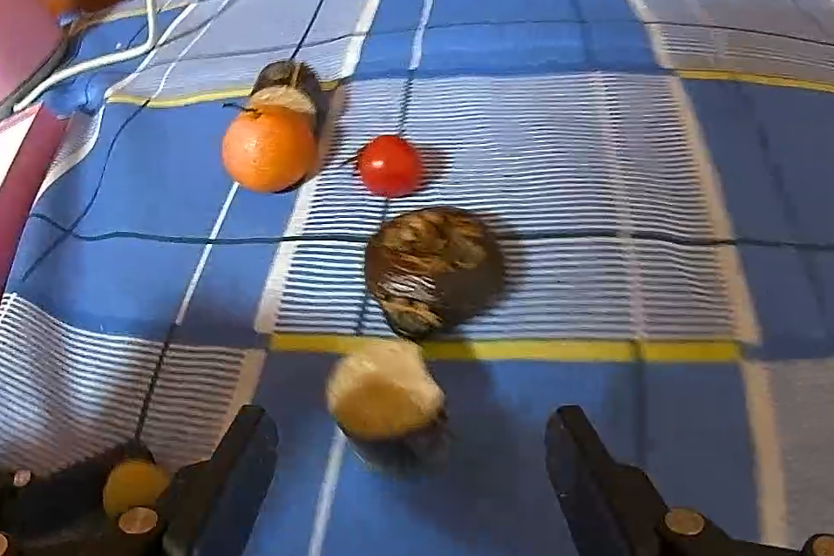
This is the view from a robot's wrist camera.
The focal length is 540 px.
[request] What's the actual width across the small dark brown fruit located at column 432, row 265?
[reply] 4.4 cm
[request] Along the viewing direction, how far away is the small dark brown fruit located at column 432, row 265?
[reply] 16.8 cm
